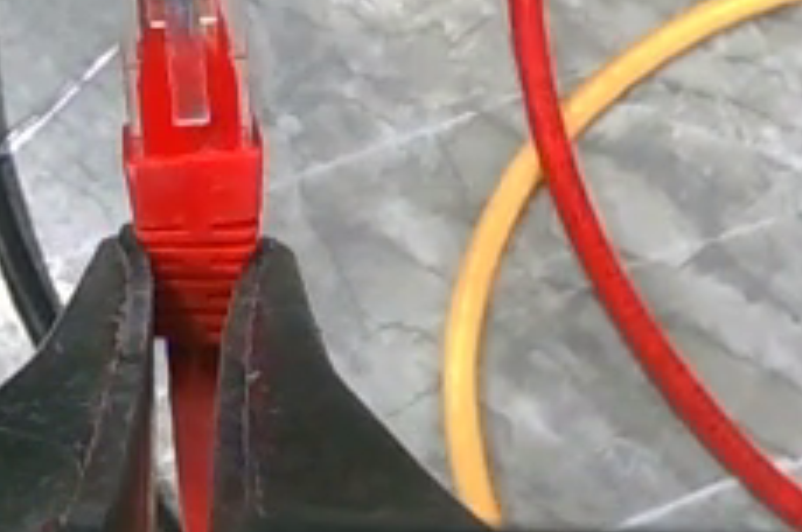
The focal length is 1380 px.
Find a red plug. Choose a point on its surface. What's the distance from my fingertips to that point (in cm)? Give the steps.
Where the fingertips would meet: pixel (197, 275), depth ≈ 14.9 cm
Red plug: pixel (194, 138), depth ≈ 13.1 cm
Ahead = object depth − fingertip depth = 13.1 − 14.9 = -1.8 cm
Right of the fingertips ≈ 0.0 cm
Down from the fingertips ≈ -1.5 cm
Straight-line distance = √(ahead² + right² + down²) = √((-1.8)² + 0.0² + (-1.5)²) = 2.3 cm
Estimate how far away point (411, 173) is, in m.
0.248
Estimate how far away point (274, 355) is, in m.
0.105
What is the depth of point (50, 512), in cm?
7.6
